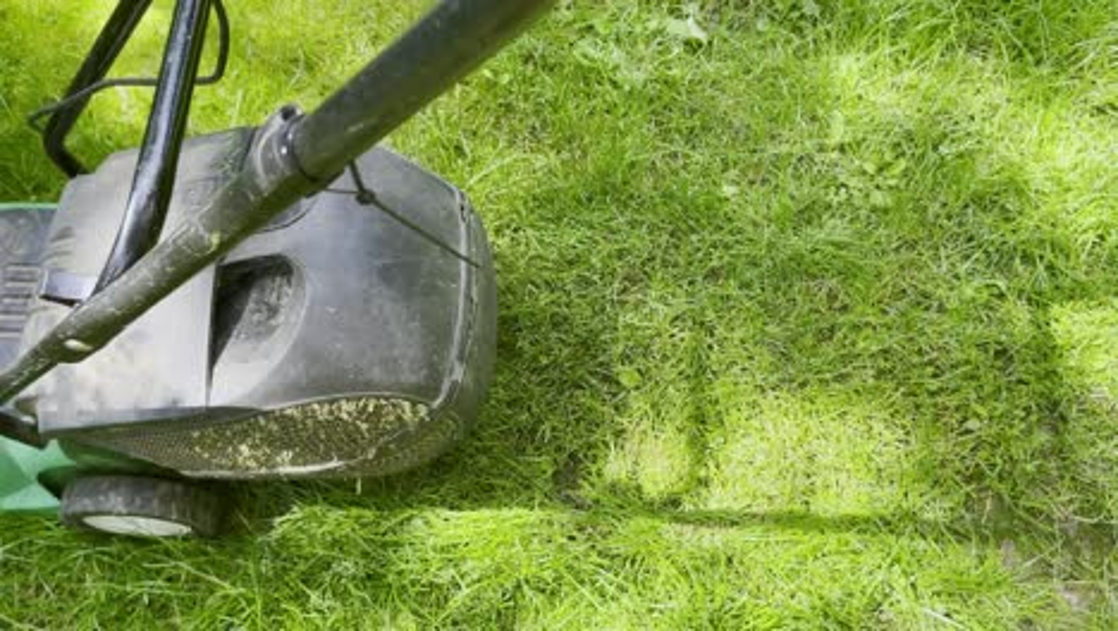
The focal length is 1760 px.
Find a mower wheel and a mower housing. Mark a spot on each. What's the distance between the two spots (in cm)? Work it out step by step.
Mower wheel: pixel (142, 507), depth ≈ 169.2 cm
Mower housing: pixel (278, 326), depth ≈ 157.4 cm
Difference in the image plane ≈ 23.0 cm
Depth difference = 169.2 - 157.4 = 11.8 cm
Total distance = √(difference in the image plane² + depth difference²) = √(23.0² + 11.8²) = 25.9 cm
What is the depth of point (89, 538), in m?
1.817
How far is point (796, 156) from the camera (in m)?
1.996
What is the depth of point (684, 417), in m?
1.868
